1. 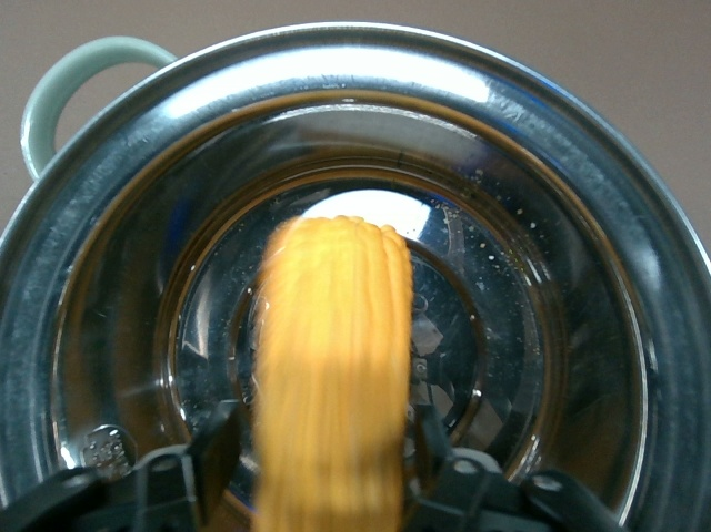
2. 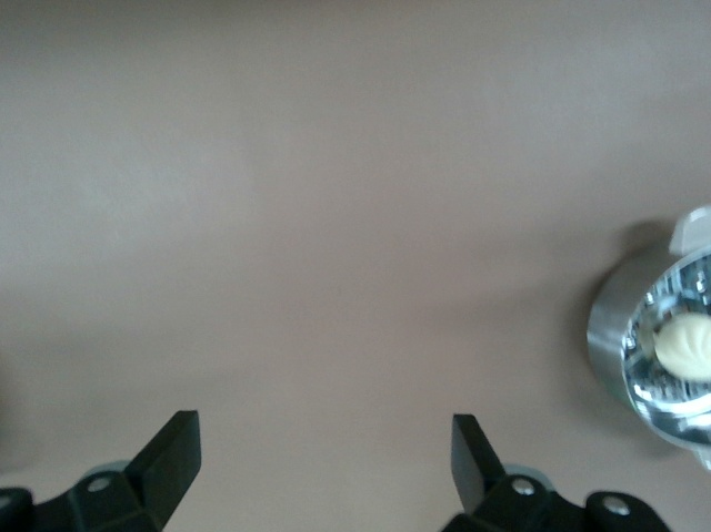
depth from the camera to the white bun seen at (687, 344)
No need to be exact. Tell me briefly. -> Approximately 50 cm.
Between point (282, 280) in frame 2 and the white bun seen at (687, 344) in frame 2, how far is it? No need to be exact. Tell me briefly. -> Straight line: 49 cm.
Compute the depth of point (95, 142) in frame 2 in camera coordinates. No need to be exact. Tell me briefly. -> Looks like 50 cm.
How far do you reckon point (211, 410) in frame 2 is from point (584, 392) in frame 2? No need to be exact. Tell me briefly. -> The distance is about 49 cm.
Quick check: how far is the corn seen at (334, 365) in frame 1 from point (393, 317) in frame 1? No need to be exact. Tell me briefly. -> The distance is about 3 cm.
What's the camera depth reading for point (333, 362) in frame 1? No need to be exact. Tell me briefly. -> Estimated at 15 cm.
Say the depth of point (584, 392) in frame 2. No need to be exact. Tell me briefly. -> 56 cm.
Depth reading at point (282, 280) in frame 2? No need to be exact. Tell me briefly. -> That's 53 cm.
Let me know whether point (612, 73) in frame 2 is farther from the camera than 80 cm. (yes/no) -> No
